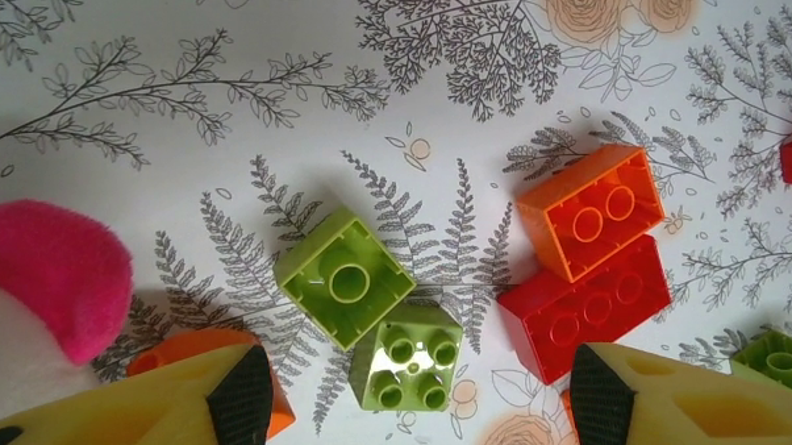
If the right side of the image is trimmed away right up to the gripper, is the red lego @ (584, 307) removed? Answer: Yes
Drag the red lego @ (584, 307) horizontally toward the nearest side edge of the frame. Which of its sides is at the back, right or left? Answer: Left
